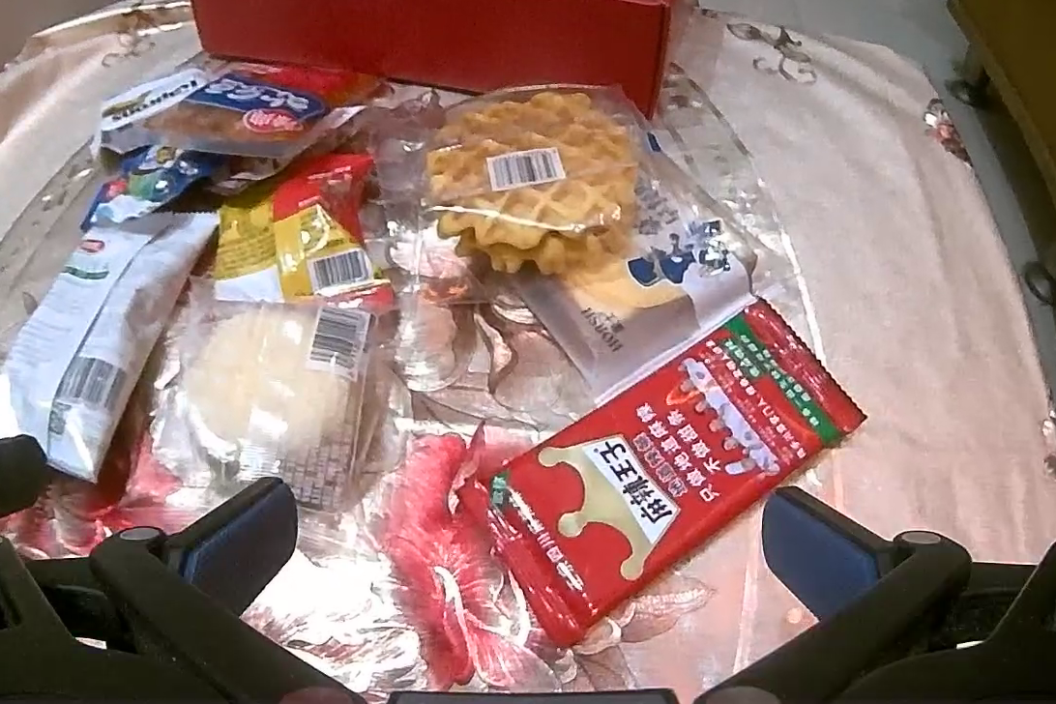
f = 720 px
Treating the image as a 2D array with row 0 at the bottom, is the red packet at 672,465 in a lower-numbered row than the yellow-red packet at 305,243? yes
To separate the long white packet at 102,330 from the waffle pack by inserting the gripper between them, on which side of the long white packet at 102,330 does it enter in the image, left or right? right
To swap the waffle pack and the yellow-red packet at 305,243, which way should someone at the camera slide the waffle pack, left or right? left
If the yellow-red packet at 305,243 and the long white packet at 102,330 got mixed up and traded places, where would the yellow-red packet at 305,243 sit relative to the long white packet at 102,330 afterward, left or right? left
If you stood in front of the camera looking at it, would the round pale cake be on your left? no
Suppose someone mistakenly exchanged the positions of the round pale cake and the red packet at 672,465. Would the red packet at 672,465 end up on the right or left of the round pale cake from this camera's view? left
